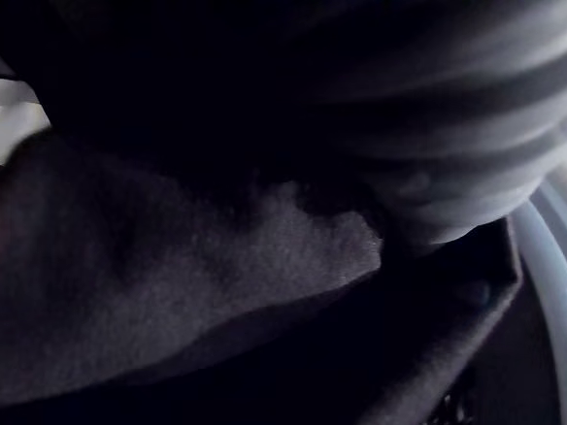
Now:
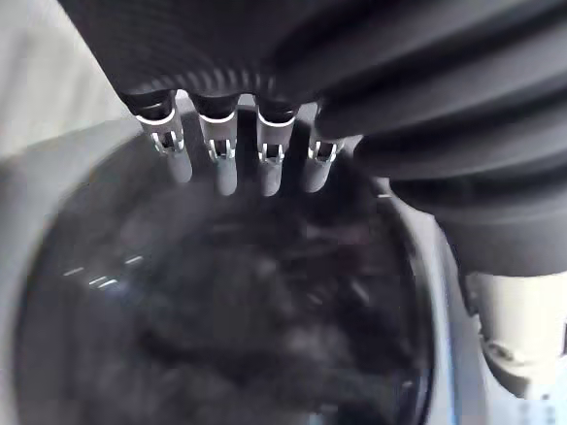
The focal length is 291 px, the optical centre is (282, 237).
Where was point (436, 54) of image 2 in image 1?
on the gripper
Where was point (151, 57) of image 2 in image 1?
on the gripper
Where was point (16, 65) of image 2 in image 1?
out of view
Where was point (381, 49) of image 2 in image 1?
on the gripper
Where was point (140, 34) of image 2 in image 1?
on the gripper
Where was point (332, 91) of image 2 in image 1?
on the gripper
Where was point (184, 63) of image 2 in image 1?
on the gripper
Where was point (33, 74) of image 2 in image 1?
out of view
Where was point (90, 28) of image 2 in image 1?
on the gripper
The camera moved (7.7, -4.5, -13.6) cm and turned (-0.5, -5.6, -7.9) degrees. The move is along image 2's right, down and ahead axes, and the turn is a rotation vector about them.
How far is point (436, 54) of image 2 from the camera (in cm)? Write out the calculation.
In image 1: it moves with the camera, so can't triangulate
Estimated depth ≈ 4.6 cm
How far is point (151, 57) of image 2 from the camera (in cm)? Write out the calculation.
In image 1: it moves with the camera, so can't triangulate
Estimated depth ≈ 6.7 cm
